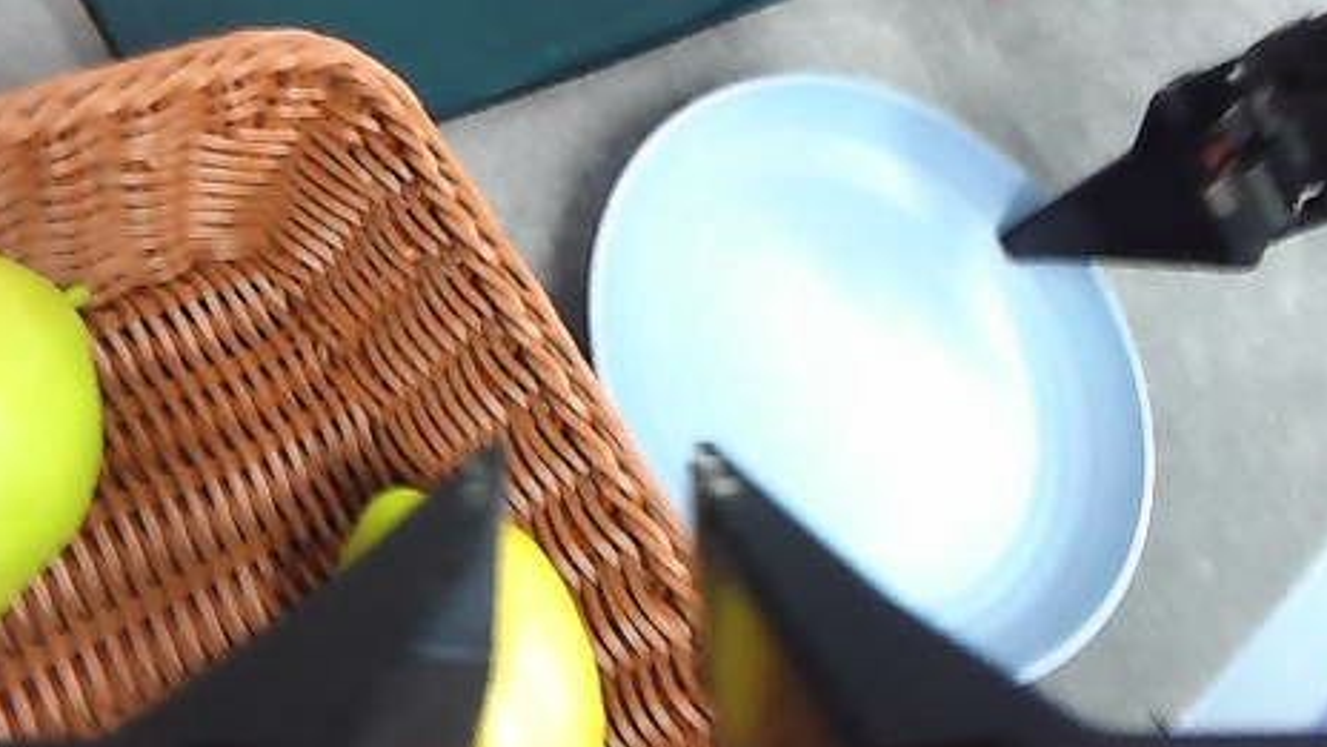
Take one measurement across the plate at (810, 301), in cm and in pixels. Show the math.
Physical size ~ 20.9 cm
Edges: (609, 206), (1152, 484)
Size in the image = sqrt((1152 - 609)**2 + (484 - 206)**2) = 610 px
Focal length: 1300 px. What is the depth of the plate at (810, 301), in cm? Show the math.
Depth = focal length * physical size / size in the image = 1300 * 20.9 / 610 = 44.5 cm
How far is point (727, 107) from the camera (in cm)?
44.4
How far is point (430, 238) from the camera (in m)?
0.321
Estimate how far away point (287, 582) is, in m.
0.310
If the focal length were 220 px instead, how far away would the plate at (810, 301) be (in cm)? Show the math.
Depth = focal length * physical size / size in the image = 220 * 20.9 / 610 = 7.5 cm
